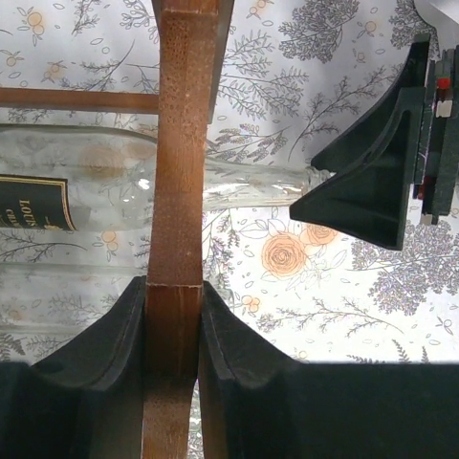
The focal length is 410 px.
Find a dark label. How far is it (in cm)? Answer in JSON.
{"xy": [13, 201], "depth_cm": 25.7}
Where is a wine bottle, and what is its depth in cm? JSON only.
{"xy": [19, 176], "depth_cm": 25.7}
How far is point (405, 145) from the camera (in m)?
0.233
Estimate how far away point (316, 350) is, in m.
0.373
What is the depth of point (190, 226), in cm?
12.1
